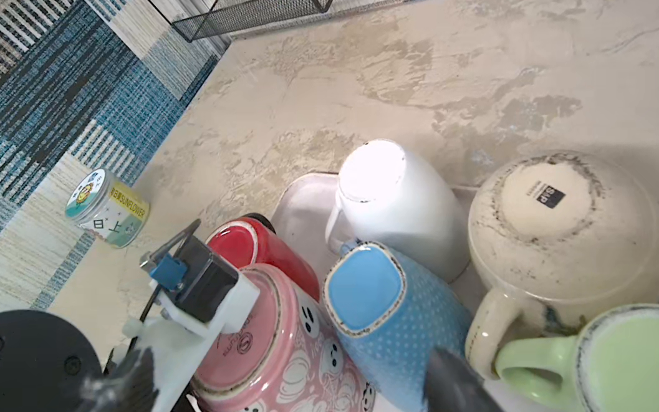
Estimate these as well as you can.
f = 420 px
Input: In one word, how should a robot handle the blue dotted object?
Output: Gently
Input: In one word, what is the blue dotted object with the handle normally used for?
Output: Drinking
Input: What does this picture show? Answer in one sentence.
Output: Several colourful mugs sit upside down on a pale tray on a counter, with a small jar lying on its side nearby and part of a gripper in view.
Input: Which is farther away in this picture, the blue dotted mug seen at (383, 320) or the glossy red mug seen at (249, 240)?
Output: glossy red mug
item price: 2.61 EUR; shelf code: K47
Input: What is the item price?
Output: The item price is 2.61 EUR.
